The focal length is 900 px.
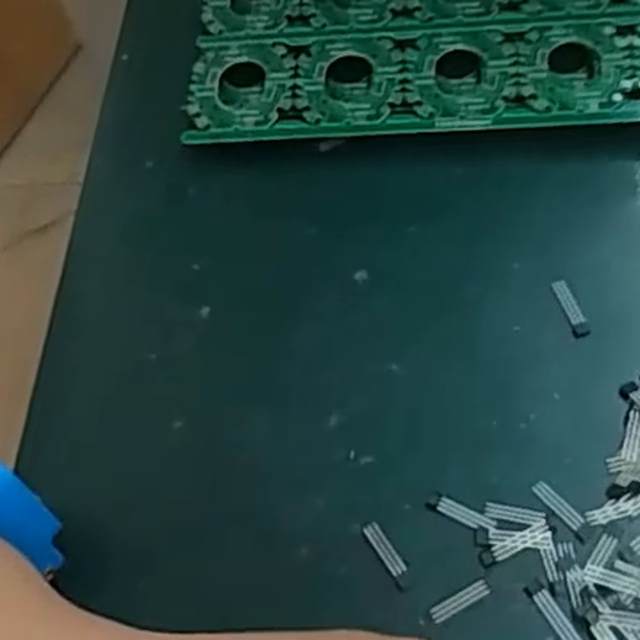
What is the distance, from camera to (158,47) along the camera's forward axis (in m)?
0.305

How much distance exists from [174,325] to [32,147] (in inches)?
40.75

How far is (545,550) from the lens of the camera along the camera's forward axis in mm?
213

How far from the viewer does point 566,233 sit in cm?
24.9

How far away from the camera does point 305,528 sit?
0.226 m

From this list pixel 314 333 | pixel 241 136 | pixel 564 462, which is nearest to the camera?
pixel 564 462

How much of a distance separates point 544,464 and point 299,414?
64 millimetres

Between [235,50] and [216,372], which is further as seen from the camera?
[235,50]

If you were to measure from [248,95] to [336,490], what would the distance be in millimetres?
130

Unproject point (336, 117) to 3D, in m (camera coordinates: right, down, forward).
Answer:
(0.005, -0.062, 0.271)

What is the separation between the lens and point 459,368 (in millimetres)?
239

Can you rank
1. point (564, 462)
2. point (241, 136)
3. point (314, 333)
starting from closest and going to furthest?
point (564, 462)
point (314, 333)
point (241, 136)

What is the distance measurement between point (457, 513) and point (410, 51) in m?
0.144

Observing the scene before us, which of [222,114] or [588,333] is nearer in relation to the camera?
[588,333]

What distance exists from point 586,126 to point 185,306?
129 mm

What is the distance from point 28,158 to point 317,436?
1.079 metres

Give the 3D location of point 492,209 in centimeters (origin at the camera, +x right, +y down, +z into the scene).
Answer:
(5.0, -3.2, 25.5)

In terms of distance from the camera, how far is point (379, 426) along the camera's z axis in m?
0.234

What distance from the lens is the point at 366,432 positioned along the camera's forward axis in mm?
234

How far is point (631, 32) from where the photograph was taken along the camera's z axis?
10.64 inches

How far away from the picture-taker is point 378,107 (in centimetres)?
27.0

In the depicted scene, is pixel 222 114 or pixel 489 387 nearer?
pixel 489 387

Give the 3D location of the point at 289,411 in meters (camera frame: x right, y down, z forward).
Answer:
(-0.008, 0.024, 0.240)
